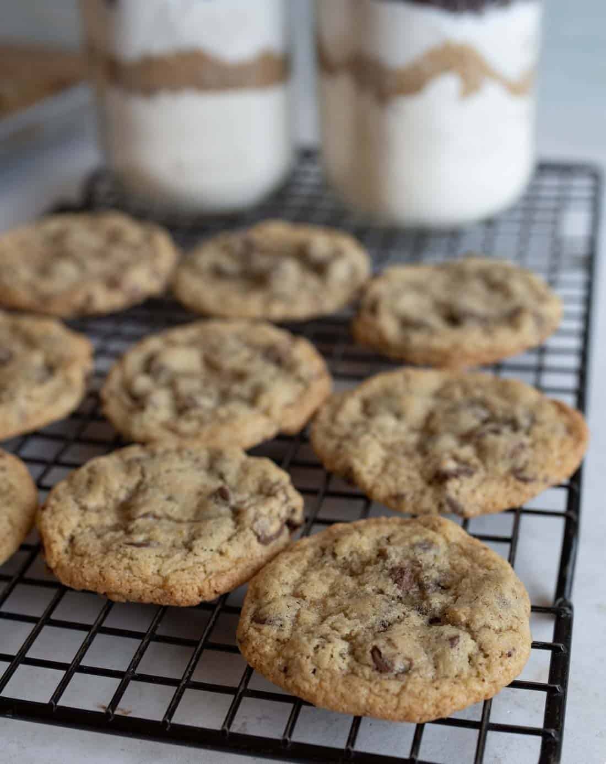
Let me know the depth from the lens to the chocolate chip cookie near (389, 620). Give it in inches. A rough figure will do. Looks like 17 in.
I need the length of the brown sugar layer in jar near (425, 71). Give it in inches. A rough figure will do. close to 3 in
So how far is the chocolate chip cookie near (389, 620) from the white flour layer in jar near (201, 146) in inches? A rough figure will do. About 11 in.
